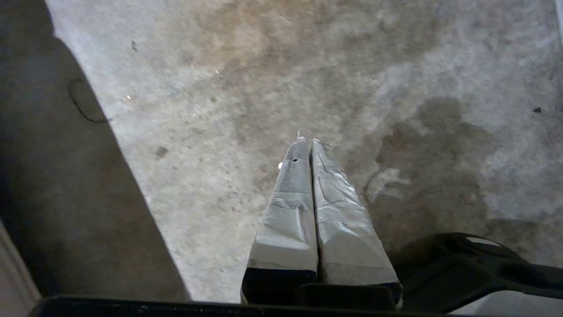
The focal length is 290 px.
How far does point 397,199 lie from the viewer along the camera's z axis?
0.53m

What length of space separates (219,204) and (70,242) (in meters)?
0.31

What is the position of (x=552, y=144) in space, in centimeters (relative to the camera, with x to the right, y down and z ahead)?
(48.5, -3.3, 50.5)

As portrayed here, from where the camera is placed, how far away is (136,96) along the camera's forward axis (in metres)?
0.51

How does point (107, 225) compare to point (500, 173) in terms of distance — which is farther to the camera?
point (107, 225)

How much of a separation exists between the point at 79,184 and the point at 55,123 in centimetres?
12.0

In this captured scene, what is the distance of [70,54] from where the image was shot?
19.81 inches

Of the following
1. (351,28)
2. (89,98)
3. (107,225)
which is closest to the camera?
(351,28)

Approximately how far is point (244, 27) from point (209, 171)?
0.26 m

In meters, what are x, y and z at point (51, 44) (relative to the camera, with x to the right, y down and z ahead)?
(-0.410, -0.210, 0.501)

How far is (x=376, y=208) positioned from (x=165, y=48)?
0.48m

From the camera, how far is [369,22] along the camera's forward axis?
0.48m

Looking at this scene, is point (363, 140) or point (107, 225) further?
point (107, 225)

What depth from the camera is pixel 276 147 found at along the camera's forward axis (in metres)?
0.52

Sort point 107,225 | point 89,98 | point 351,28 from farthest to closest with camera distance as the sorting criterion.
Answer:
point 107,225, point 89,98, point 351,28

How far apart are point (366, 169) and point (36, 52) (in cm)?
62.9

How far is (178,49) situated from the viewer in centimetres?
49.7

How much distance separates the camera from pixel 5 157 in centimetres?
53.5

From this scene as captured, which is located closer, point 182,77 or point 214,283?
point 182,77

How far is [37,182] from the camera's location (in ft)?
1.78

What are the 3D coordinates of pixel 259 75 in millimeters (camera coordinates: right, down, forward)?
(-40, -154, 500)

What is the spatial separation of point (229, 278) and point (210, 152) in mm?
253

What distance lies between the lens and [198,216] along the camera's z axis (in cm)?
54.4
